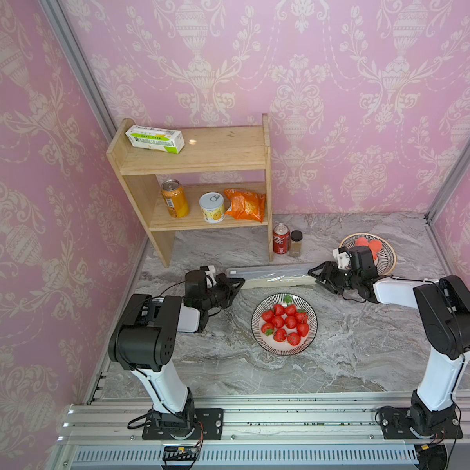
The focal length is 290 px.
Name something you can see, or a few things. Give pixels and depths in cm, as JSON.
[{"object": "striped plate of strawberries", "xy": [269, 344], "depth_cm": 87.2}, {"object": "orange drink can", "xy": [176, 196], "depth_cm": 85.2}, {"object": "orange snack bag", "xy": [244, 205], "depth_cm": 90.0}, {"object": "wooden two-tier shelf", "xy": [138, 173], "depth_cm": 74.2}, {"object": "red strawberries pile", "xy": [290, 323], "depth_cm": 89.3}, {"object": "white yellow cup container", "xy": [213, 206], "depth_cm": 88.0}]
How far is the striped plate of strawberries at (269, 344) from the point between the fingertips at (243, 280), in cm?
21.9
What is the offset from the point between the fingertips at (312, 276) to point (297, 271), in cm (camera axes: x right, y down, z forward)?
-4.8, -1.3, 2.4
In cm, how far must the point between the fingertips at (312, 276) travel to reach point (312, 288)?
6.2
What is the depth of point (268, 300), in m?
0.947
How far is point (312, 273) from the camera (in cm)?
93.2
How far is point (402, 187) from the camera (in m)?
1.153
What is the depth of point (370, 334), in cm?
91.1
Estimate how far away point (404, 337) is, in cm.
90.2
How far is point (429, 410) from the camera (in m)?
0.640
